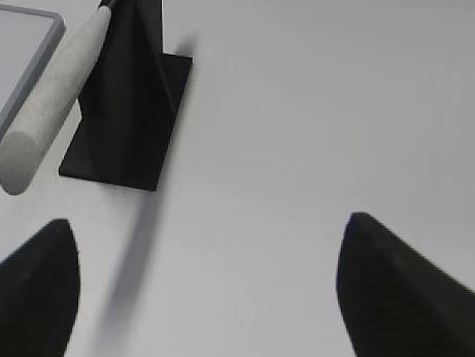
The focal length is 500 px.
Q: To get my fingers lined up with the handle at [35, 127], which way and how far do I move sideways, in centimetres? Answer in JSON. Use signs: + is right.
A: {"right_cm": -8.3}
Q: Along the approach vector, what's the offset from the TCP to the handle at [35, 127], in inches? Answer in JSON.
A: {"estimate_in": 5.1}
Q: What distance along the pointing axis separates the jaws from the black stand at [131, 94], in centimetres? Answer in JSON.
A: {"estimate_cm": 27.8}
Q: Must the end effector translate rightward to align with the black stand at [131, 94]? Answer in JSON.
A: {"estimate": false}
